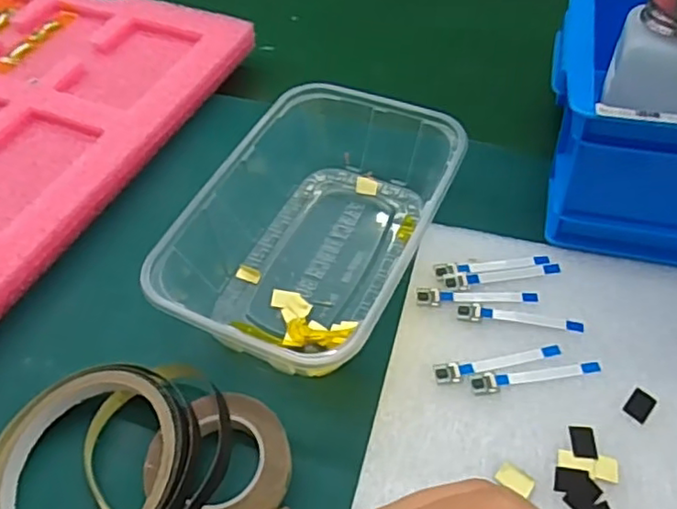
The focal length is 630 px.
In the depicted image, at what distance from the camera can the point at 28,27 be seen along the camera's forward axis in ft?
1.68

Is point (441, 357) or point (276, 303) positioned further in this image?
point (276, 303)

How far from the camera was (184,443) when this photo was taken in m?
0.27

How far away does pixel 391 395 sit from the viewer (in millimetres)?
289

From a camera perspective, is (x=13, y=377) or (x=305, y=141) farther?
(x=305, y=141)

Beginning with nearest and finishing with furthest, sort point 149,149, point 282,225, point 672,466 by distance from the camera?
point 672,466 → point 282,225 → point 149,149

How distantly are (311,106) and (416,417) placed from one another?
0.610 ft

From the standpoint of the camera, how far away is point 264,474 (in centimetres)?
27.1

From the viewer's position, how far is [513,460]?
268 millimetres

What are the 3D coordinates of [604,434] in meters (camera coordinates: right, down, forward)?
(0.115, 0.077, 0.272)

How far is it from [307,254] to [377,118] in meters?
0.09

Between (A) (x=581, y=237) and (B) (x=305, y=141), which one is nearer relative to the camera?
(A) (x=581, y=237)

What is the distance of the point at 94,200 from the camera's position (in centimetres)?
38.4

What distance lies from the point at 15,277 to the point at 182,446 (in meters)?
0.15

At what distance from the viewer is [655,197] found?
0.31 meters

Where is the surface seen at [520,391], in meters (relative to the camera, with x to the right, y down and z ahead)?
(0.083, 0.062, 0.287)

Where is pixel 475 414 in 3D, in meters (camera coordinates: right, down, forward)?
(0.061, 0.071, 0.281)

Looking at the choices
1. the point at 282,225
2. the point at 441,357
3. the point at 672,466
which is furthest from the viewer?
the point at 282,225

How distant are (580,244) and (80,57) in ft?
1.25

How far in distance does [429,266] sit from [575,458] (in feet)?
0.38

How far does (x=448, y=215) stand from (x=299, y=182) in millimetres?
93

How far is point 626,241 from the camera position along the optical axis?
326 mm

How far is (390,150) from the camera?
1.233ft
